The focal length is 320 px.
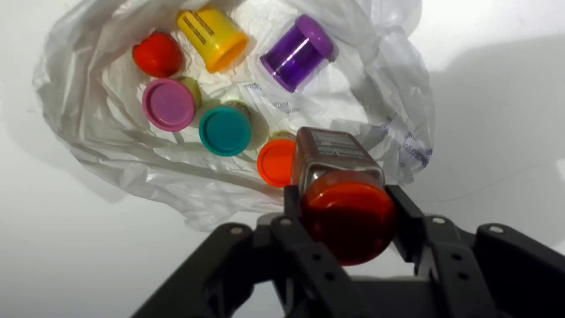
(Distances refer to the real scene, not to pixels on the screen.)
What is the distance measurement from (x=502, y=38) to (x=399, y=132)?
0.445 ft

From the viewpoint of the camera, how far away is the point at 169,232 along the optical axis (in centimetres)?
44.4

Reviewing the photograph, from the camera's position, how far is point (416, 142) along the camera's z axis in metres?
0.293

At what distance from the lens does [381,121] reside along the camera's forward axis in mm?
350

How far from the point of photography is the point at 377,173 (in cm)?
15.9

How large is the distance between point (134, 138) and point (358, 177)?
10.11 inches

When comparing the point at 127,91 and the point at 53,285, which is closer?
the point at 127,91

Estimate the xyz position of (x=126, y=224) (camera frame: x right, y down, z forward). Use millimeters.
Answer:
(-214, 86, 443)

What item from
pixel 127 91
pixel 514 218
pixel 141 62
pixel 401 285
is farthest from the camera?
pixel 514 218

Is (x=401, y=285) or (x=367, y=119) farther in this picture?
(x=367, y=119)

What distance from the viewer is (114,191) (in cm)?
42.1

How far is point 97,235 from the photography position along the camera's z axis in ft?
1.491

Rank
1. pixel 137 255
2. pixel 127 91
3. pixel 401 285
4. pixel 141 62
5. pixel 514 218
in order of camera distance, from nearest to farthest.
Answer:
1. pixel 401 285
2. pixel 141 62
3. pixel 127 91
4. pixel 514 218
5. pixel 137 255

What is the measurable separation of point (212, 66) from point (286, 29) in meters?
0.082

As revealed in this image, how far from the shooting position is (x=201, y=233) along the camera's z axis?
440mm

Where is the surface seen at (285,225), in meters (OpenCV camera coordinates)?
(0.001, 0.024, 0.122)

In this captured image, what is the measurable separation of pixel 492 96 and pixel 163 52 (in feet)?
1.094

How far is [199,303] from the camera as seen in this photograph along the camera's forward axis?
3.33 inches

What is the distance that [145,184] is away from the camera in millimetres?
289

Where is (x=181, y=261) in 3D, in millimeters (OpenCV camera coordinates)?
(-146, 144, 464)

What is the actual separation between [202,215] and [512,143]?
1.123 feet

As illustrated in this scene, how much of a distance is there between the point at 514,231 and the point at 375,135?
0.241m
